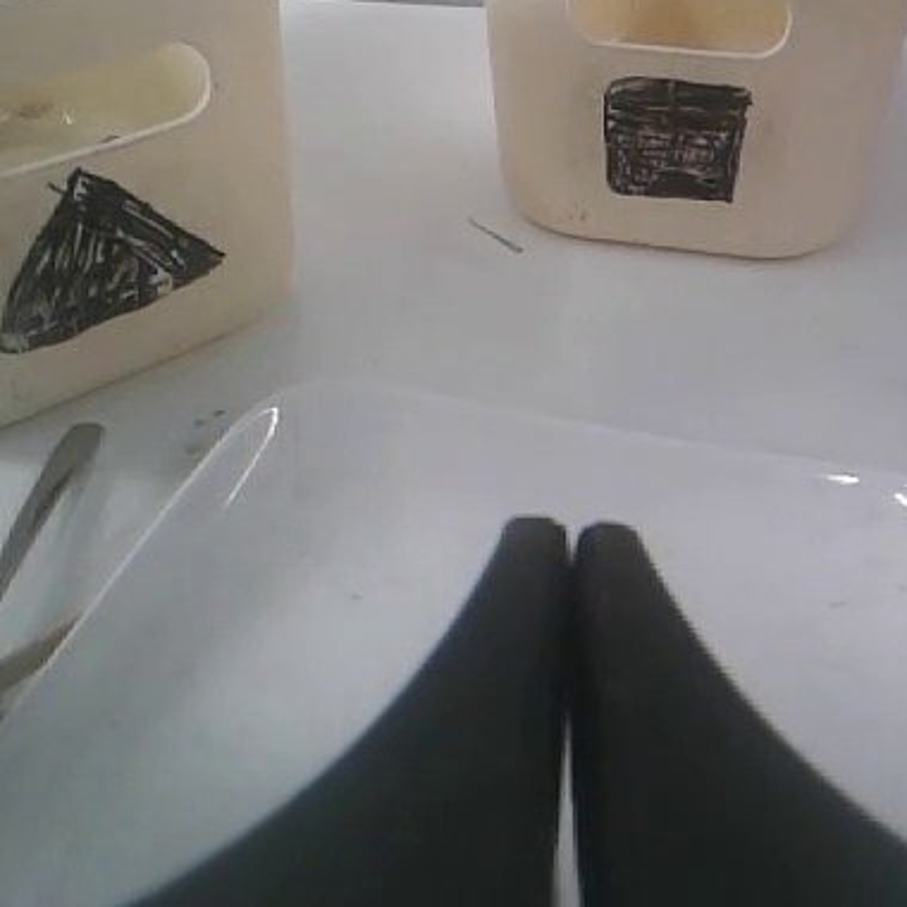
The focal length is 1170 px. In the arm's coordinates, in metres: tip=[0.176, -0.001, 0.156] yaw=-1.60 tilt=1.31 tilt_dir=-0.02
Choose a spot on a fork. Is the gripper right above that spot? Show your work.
Fork: at (22, 528)
Going straight down, the gripper lands: below the image
Error right in the image ≈ -0.181 m
Error up in the image ≈ 0.190 m
Image right, in the arm's axes = (cos(yaw), sin(yaw)) = (cos(-1.60), sin(-1.60)) = (-0.029, -1.000)
Image up, in the arm's axes = (-sin(yaw), cos(yaw)) = (1.000, -0.029)
Move = error right * image right + error up * image up = -0.181 * (-0.029, -1.000) + 0.190 * (1.000, -0.029) = (0.195, 0.175) m
Target = tip + move = (0.176, -0.001) + (0.195, 0.175) = (0.371, 0.174) m
Distance to move = sqrt(0.195^2 + 0.175^2) = 0.262 m
Lined up (within 0.02 m)? 0.262 >= 0.02, so no
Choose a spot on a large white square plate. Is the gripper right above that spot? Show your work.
Large white square plate: at (812, 574)
Going straight down, the gripper lands: below the image
Error right in the image ≈ 0.073 m
Error up in the image ≈ 0.170 m
Image right, in the arm's axes = (cos(yaw), sin(yaw)) = (cos(-1.60), sin(-1.60)) = (-0.029, -1.000)
Image up, in the arm's axes = (-sin(yaw), cos(yaw)) = (1.000, -0.029)
Move = error right * image right + error up * image up = 0.073 * (-0.029, -1.000) + 0.170 * (1.000, -0.029) = (0.168, -0.078) m
Target = tip + move = (0.176, -0.001) + (0.168, -0.078) = (0.344, -0.079) m
Distance to move = sqrt(0.168^2 + (-0.078)^2) = 0.185 m
Lined up (within 0.02 m)? 0.185 >= 0.02, so no
